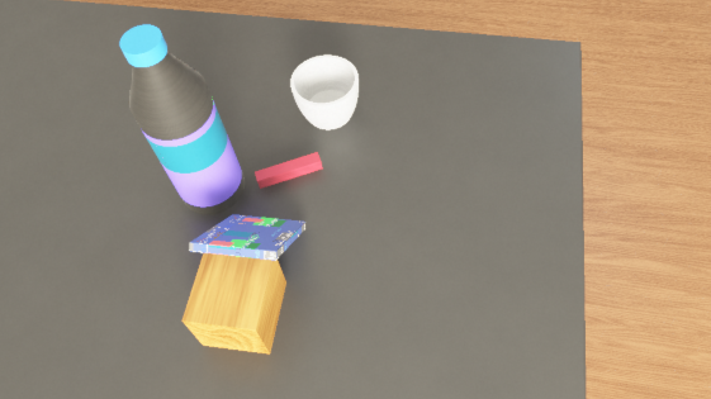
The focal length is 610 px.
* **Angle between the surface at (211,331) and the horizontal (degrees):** 90
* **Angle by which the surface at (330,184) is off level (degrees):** 0
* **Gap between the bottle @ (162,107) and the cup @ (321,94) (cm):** 7.8
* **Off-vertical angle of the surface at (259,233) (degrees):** 43
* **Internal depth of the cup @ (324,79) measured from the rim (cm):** 4.2
